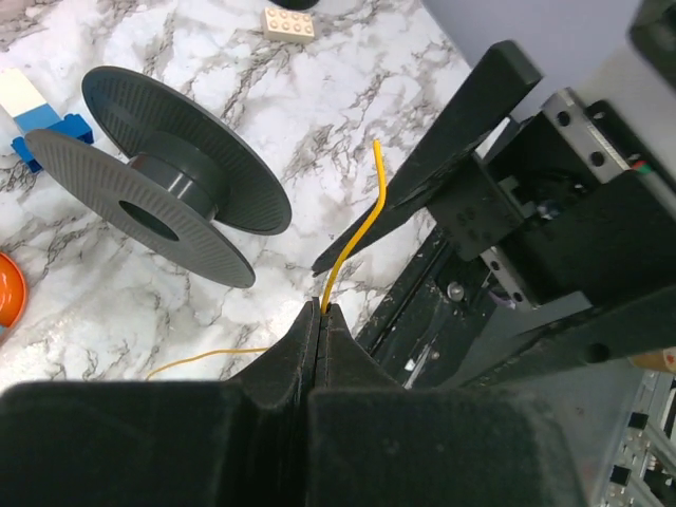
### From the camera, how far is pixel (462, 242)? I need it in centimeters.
Estimated at 22.4 cm.

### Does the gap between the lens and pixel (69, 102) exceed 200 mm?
Yes

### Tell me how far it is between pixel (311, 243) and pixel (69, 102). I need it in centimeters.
The distance is about 29.4 cm.

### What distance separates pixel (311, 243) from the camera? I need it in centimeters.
51.7 cm, roughly.

